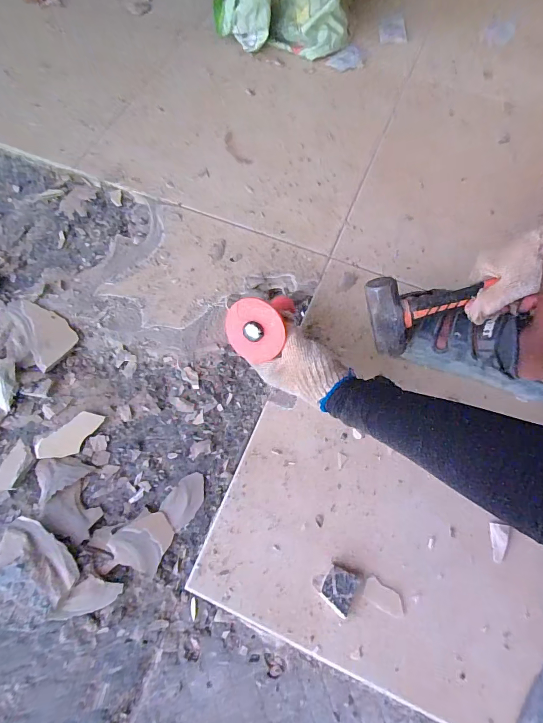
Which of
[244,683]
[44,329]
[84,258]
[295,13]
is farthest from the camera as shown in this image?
[295,13]

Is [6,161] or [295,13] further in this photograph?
[295,13]

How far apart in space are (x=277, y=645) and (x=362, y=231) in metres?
0.585

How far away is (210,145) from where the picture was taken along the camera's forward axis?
643mm

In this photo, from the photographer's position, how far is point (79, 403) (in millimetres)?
480

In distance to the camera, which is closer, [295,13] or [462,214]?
[462,214]

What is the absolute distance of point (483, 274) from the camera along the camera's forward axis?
439 millimetres

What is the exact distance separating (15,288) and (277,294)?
39.5 centimetres

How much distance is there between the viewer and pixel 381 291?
0.429 metres

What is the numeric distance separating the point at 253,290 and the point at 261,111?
398 mm

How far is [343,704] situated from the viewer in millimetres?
382

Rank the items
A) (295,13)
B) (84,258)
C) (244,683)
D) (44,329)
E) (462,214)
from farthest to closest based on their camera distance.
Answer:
(295,13)
(462,214)
(84,258)
(44,329)
(244,683)

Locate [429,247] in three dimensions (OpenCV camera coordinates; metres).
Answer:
(0.263, -0.191, 0.595)

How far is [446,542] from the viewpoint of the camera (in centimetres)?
43.3

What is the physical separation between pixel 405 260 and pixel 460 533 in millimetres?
397

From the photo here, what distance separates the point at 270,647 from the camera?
399mm

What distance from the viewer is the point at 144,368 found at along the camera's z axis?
0.505 meters

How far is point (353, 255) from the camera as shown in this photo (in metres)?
0.576

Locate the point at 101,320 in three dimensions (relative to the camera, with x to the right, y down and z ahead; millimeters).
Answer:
(-250, -61, 519)

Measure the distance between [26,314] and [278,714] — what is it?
57.9cm

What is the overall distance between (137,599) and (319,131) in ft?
2.604

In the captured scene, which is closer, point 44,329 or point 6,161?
point 44,329

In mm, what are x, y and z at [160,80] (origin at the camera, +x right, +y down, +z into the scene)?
(-221, -559, 695)
